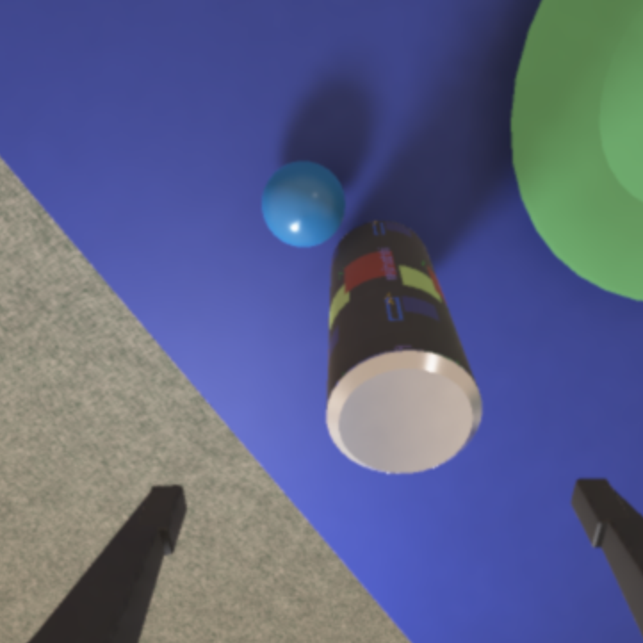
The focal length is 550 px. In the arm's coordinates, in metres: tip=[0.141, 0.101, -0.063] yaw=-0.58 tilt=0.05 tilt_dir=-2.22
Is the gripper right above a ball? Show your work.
Ball: at (303, 203)
Where the gripper would land: (372, 410)
Gap right in the picture ≈ -0.026 m
Gap up in the picture ≈ 0.040 m
Picture right, in the arm's axes = (cos(yaw), sin(yaw)) = (cos(-0.58), sin(-0.58)) = (0.836, -0.548)
Picture up, in the arm's axes = (-sin(yaw), cos(yaw)) = (0.548, 0.836)
Move = gap right × picture right + gap up × picture up = -0.026 × (0.836, -0.548) + 0.040 × (0.548, 0.836) = (0.000, 0.048) m
Target = tip + move = (0.141, 0.101) + (0.000, 0.048) = (0.141, 0.149) m
Length of the move = √(0.000² + 0.048²) = 0.048 m
Lined up (within 0.02 m)? 0.048 ≥ 0.02, so no
